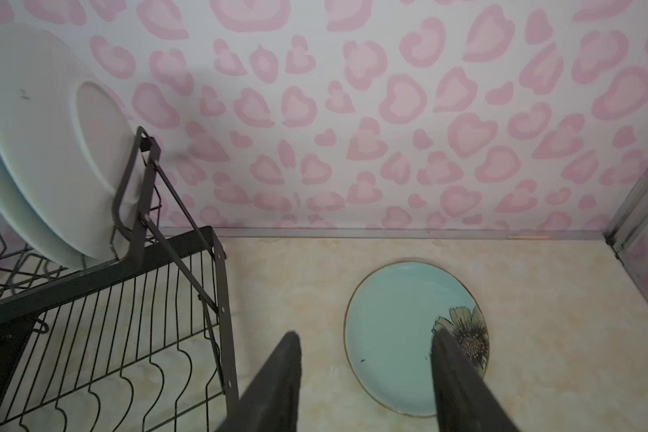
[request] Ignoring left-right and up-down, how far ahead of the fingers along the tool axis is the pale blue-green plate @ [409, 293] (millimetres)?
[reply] 273 millimetres
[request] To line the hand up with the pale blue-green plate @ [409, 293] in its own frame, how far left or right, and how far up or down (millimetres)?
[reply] Right by 73 millimetres, down by 261 millimetres
